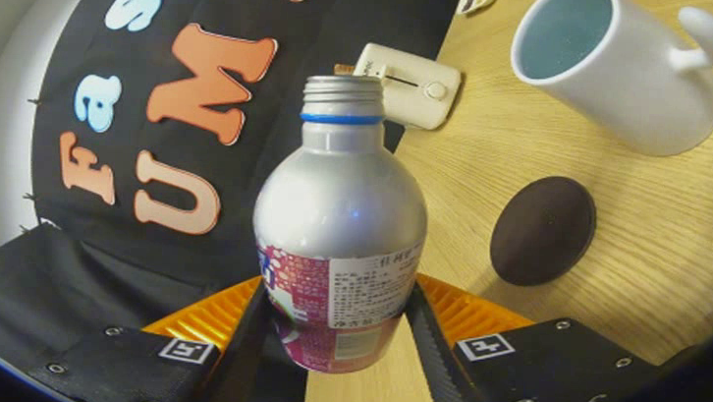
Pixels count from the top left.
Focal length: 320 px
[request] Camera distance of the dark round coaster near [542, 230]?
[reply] 17.8 centimetres
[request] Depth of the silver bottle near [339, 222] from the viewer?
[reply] 9.7 centimetres
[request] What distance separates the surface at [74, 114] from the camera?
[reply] 69.3 centimetres
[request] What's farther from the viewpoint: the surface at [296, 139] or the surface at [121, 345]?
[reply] the surface at [296, 139]
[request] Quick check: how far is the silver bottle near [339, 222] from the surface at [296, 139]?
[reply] 71.8 centimetres
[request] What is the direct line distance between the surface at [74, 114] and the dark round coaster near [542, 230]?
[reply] 117.6 centimetres
